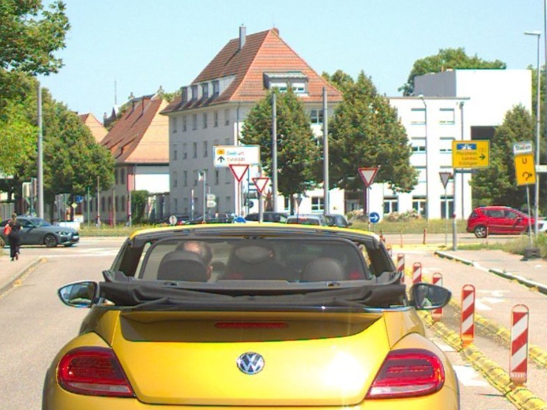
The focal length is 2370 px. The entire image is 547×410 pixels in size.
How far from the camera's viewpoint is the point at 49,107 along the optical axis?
1957 inches

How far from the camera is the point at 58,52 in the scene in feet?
134

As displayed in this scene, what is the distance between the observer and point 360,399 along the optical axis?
10.0 m

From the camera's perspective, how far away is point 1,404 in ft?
64.9

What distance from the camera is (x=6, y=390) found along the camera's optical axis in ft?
71.0

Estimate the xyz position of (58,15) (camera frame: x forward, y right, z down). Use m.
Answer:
(41.58, -3.77, -3.30)

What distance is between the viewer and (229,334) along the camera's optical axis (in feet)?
30.5

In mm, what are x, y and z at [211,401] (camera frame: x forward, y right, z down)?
(9207, -243, 759)

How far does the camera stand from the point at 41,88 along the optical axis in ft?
144

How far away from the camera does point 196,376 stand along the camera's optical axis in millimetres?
9287

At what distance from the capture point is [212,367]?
932 centimetres
